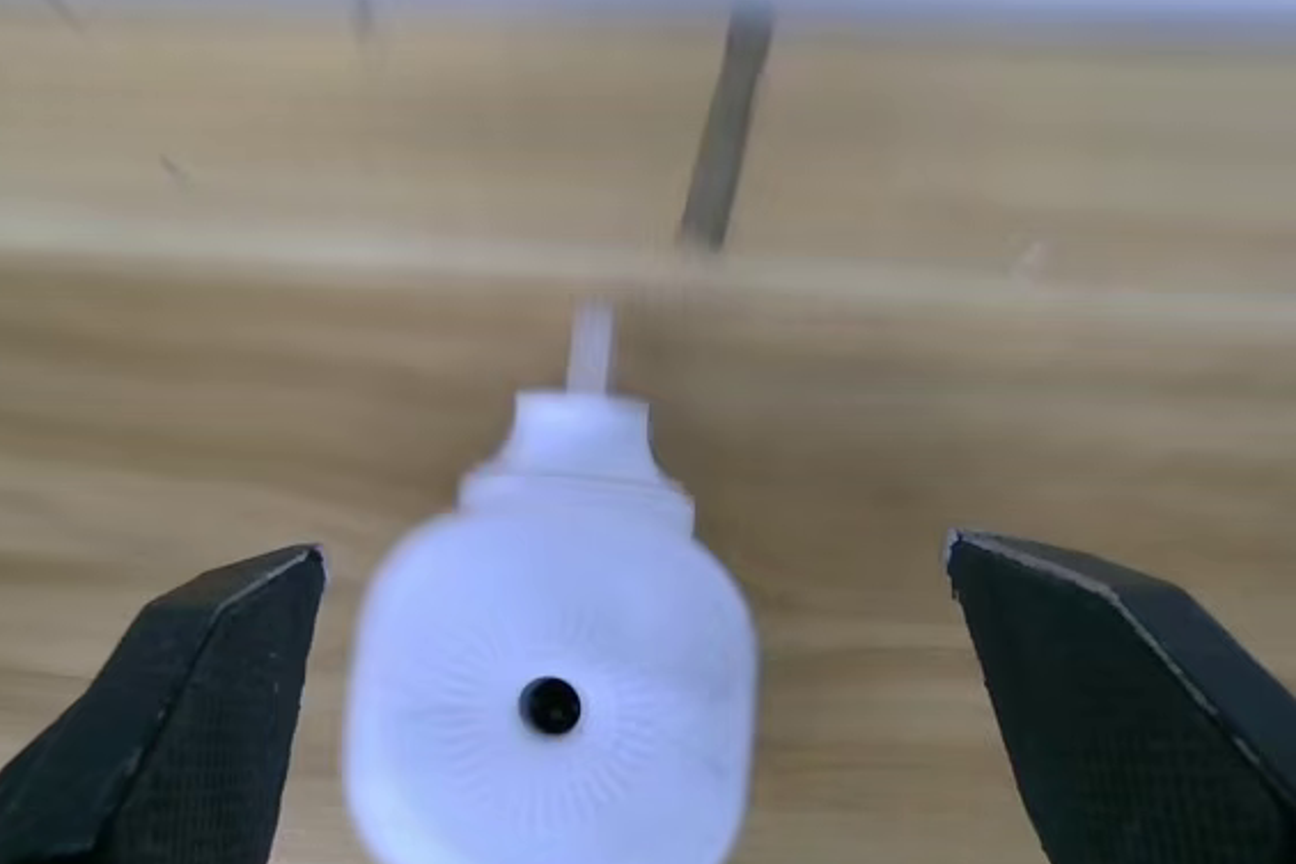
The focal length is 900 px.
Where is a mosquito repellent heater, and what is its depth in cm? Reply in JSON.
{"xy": [551, 725], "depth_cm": 11.9}
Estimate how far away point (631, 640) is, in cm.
11.7
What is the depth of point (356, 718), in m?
0.12
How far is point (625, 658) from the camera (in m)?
0.12
